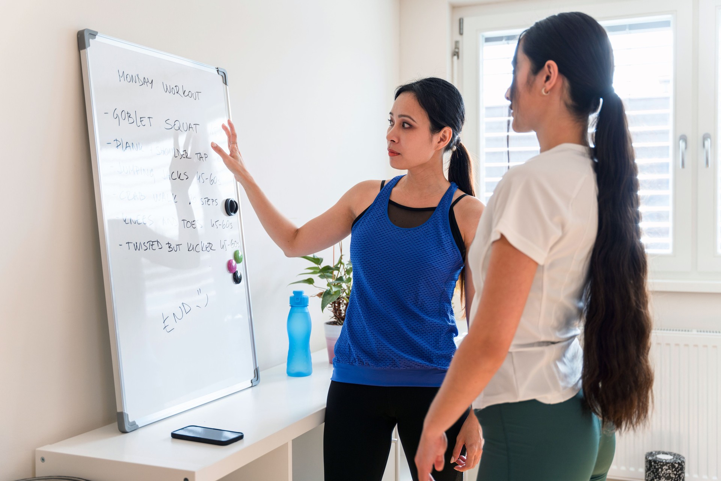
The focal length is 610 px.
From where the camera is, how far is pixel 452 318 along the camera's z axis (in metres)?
1.42

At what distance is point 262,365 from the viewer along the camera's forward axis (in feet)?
6.32

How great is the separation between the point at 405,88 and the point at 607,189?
0.75 m

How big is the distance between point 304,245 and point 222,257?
0.25 metres

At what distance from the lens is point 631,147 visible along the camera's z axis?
89 centimetres

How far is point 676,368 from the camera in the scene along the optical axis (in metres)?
2.66

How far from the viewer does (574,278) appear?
86cm

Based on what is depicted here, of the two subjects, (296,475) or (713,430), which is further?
(713,430)

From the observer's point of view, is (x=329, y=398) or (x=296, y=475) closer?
(x=329, y=398)

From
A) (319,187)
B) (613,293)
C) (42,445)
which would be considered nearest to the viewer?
(613,293)

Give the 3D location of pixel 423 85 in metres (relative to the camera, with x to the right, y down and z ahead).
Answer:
(0.15, -0.37, 1.47)

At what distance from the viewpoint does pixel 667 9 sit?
9.21ft

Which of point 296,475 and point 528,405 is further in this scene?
point 296,475

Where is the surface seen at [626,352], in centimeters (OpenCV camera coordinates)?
(38, 16, 86)

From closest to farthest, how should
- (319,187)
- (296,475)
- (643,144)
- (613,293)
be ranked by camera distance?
(613,293)
(296,475)
(319,187)
(643,144)

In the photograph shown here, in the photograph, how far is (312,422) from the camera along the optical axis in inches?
56.6

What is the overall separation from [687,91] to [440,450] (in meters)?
2.58

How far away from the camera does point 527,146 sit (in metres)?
3.08

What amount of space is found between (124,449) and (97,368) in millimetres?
225

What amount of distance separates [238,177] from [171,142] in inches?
7.0

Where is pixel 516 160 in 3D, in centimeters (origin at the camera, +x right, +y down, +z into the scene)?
(80, -41, 310)

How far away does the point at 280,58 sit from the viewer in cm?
204

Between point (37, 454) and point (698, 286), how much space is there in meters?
2.64
